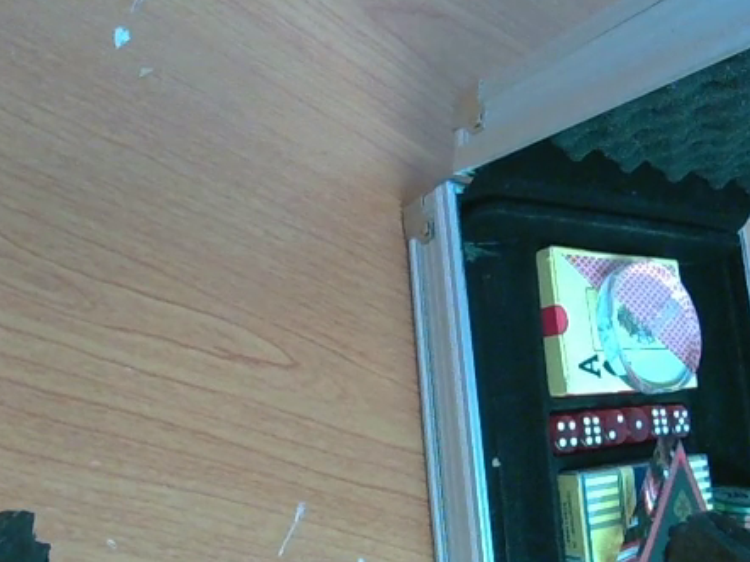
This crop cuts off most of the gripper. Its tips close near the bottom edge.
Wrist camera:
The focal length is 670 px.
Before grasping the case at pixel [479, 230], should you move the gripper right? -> Yes
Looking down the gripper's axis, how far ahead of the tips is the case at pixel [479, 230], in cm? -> Something like 19.5 cm.
